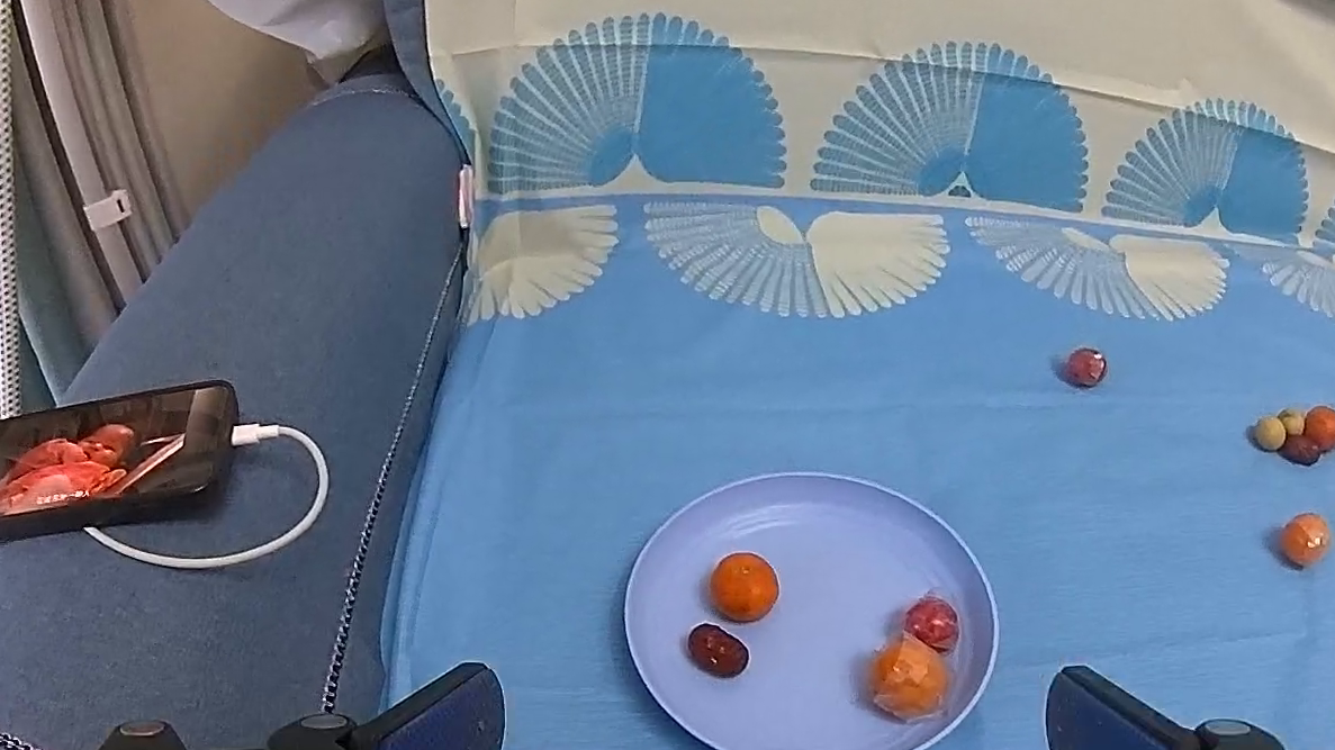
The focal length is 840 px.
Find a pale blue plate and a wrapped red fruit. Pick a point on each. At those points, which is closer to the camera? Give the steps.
Pale blue plate: pixel (806, 524), depth ≈ 50.3 cm
Wrapped red fruit: pixel (932, 622), depth ≈ 43.4 cm
Comparison: 43.4 < 50.3
Closer: wrapped red fruit
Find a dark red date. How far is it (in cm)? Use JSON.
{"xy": [716, 650], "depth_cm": 42.5}
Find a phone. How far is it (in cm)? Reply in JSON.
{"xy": [92, 476], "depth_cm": 27.7}
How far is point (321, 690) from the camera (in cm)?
34.6
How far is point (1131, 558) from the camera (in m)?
0.505
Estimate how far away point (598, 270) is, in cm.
70.2
